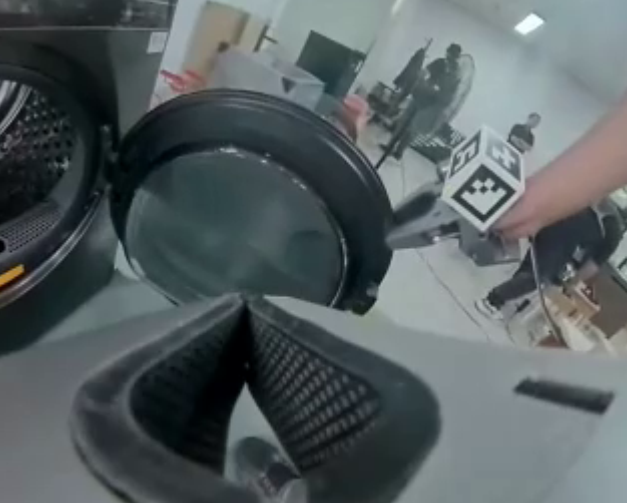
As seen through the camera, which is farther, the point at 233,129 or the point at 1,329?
the point at 1,329

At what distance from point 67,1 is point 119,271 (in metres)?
0.742

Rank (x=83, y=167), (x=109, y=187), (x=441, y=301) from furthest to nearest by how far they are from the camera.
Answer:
(x=441, y=301) → (x=109, y=187) → (x=83, y=167)

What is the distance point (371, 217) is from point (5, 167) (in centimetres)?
65.1

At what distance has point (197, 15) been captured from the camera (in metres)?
1.085

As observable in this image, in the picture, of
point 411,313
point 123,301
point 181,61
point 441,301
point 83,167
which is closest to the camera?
point 83,167

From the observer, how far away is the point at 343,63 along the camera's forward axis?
203.6cm

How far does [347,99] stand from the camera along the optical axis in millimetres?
2813

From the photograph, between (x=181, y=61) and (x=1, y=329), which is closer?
(x=1, y=329)

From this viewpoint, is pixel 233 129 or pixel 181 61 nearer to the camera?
pixel 233 129

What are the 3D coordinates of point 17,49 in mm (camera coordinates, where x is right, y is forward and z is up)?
(-286, 159, 177)

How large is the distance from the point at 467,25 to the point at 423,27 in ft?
2.756

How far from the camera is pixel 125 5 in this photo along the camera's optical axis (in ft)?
0.756

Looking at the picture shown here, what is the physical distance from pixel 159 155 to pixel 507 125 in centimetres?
634.2

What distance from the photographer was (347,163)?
373mm

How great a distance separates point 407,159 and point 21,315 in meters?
4.913

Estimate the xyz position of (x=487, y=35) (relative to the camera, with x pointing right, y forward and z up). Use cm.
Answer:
(343.6, 441.0, 360.9)

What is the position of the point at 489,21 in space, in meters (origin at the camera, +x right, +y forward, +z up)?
(3.499, 4.277, 3.836)

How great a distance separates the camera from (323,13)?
2.338m

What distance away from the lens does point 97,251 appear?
574mm

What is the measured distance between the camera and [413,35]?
4740 mm

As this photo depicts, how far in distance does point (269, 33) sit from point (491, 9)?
520.4cm

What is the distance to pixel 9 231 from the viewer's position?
0.379 metres
